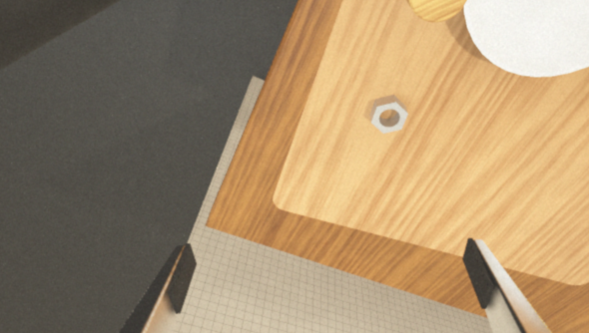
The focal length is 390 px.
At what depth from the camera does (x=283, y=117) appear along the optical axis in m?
0.328

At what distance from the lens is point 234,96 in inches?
43.43

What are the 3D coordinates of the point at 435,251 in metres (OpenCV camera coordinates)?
(0.153, 0.092, 0.414)

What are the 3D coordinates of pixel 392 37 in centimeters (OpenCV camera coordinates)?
(7.2, -9.5, 28.0)

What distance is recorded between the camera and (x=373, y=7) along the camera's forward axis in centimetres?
26.8

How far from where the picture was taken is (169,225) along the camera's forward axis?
1.442 m

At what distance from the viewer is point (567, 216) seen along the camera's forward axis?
370 millimetres

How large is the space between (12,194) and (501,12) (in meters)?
1.608

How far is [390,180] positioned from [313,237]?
0.108 m

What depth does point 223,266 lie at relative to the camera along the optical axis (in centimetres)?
57.9

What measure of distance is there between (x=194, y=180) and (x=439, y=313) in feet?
2.895

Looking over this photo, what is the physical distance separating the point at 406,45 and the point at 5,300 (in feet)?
7.041

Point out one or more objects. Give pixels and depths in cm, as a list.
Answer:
- nut (392,121): 31.5 cm

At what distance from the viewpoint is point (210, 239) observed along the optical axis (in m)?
0.606

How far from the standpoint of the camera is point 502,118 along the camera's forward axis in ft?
1.022
